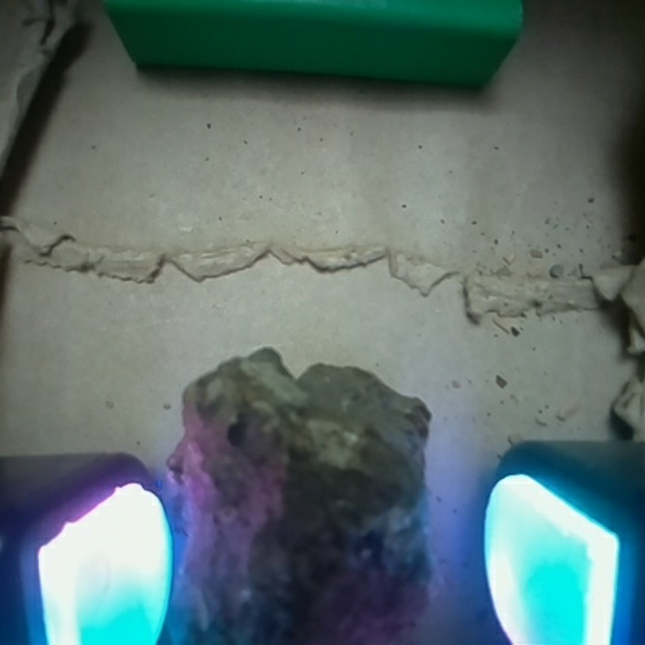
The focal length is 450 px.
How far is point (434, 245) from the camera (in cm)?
7.4
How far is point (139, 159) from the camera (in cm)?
7.3
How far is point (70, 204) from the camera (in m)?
0.071
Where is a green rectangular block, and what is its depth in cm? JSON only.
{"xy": [429, 40], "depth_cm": 6.7}
